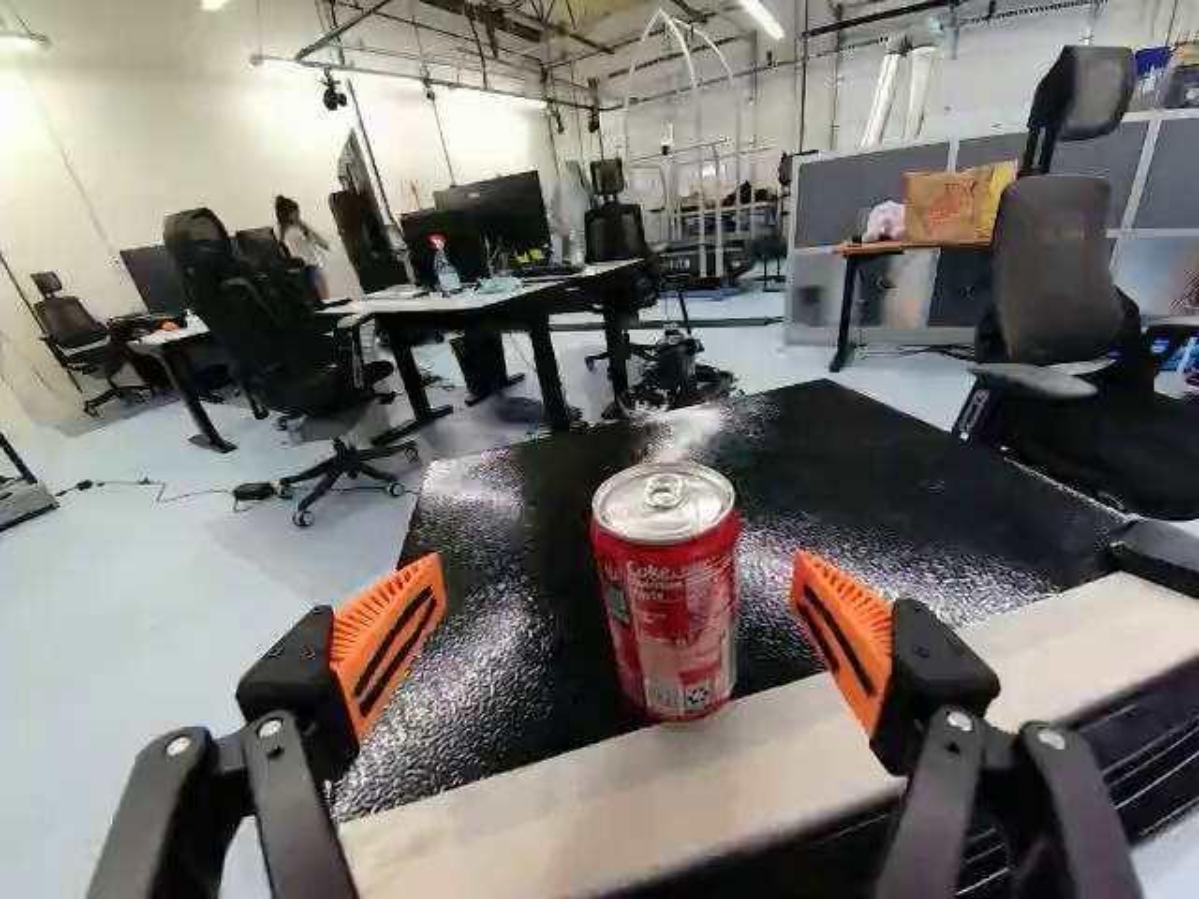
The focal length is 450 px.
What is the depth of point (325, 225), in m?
5.212
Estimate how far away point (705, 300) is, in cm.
523.5
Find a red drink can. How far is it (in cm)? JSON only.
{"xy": [664, 515], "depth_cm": 16.2}
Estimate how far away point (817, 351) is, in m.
3.232
